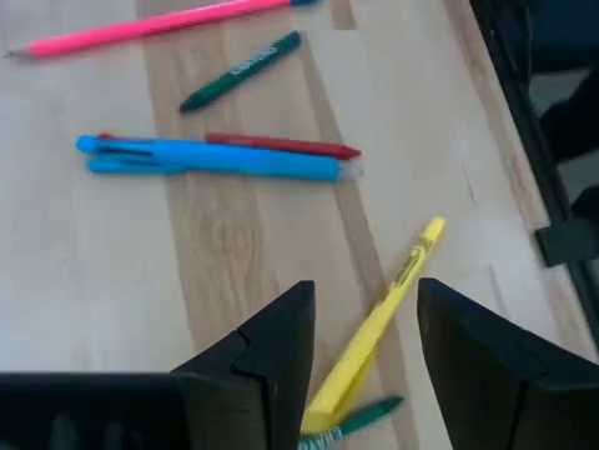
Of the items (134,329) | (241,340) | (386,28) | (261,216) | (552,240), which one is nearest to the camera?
(241,340)

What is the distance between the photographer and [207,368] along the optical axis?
6.2 cm

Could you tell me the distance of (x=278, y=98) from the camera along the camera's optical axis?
0.797ft

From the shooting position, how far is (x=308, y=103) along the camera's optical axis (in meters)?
0.246

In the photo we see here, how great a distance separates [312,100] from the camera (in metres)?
0.247

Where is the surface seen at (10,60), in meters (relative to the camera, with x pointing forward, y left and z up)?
(0.221, 0.149, 0.085)

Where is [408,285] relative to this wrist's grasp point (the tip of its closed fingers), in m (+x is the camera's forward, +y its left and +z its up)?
(0.114, -0.042, -0.014)

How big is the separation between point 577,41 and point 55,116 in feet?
1.209

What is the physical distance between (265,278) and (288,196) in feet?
0.155

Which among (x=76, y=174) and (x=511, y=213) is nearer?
(x=76, y=174)

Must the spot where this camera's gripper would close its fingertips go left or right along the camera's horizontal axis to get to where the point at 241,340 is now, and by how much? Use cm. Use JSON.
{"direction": "left", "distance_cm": 2.9}

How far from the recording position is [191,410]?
1.41 inches

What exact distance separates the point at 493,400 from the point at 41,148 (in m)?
0.228

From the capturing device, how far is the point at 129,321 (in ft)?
0.647

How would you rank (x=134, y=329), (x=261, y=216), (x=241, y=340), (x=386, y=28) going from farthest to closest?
(x=386, y=28) > (x=261, y=216) > (x=134, y=329) > (x=241, y=340)

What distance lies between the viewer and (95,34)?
228 mm

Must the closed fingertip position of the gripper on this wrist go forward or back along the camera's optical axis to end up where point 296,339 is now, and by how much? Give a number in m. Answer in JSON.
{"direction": "back", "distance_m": 0.031}

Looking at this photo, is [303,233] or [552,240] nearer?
[303,233]

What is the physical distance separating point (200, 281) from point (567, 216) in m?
0.239

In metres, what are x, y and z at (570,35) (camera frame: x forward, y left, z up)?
(0.304, -0.216, 0.151)

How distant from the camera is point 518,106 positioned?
276 mm

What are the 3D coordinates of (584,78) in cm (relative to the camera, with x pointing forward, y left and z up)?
(29.6, -22.2, 11.4)

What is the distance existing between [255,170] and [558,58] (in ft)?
0.835

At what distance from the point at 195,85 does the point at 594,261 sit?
0.278 m

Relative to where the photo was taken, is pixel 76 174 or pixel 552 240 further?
pixel 552 240

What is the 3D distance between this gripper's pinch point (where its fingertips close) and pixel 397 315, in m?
0.122

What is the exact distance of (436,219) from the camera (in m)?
0.237
